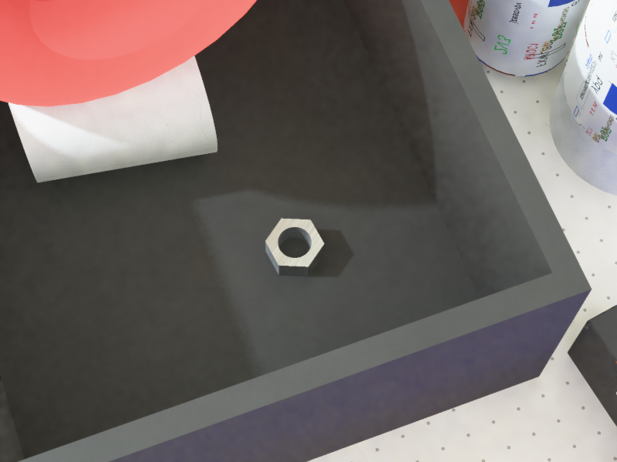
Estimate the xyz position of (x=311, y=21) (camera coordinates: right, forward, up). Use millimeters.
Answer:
(2, 704, 116)

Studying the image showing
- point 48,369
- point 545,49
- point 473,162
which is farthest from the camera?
point 545,49

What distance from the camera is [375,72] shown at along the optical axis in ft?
2.27

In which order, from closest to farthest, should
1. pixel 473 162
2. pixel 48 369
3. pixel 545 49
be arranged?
1. pixel 473 162
2. pixel 48 369
3. pixel 545 49

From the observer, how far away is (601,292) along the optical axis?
646mm

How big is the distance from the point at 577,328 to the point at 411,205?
0.10 m

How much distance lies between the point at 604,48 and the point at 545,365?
15.3cm

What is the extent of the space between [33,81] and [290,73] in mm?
161

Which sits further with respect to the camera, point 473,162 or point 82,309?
point 82,309

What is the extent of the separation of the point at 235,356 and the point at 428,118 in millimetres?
151

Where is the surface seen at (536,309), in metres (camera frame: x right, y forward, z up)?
(0.092, 0.513, -0.032)

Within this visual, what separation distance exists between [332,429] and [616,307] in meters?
0.14

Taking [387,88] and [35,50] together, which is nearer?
[35,50]

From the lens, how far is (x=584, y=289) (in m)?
0.52

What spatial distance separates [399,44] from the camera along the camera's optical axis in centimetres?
62.8

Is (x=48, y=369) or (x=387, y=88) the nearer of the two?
(x=48, y=369)

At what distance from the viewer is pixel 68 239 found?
2.131 ft

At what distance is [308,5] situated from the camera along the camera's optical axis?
2.325 ft

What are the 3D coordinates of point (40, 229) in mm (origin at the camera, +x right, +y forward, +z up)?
(-137, 652, 1)

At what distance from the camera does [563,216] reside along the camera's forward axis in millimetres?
663

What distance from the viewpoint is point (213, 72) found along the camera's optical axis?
0.69 m

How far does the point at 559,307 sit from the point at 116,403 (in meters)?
0.22

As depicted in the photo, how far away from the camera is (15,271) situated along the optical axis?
64.2 cm
